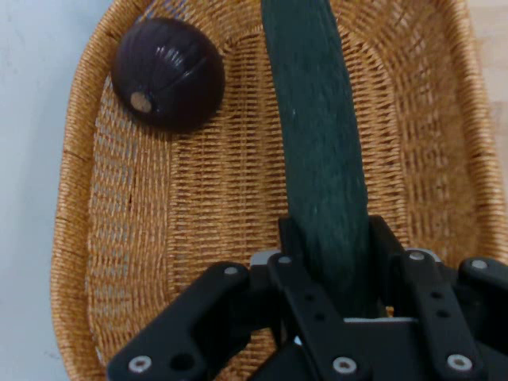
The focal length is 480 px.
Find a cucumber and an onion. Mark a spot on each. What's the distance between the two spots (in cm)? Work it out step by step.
Cucumber: at (317, 150), depth ≈ 17.5 cm
Onion: at (167, 74), depth ≈ 28.5 cm
Offset across the image ≈ 9.2 cm
Depth offset = 28.5 − 17.5 = 11.0 cm
Distance = √(offset across the image² + depth offset²) = √(9.2² + 11.0²) = 14.3 cm
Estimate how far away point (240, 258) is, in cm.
31.1
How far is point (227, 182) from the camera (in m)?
0.327
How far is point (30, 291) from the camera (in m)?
0.340
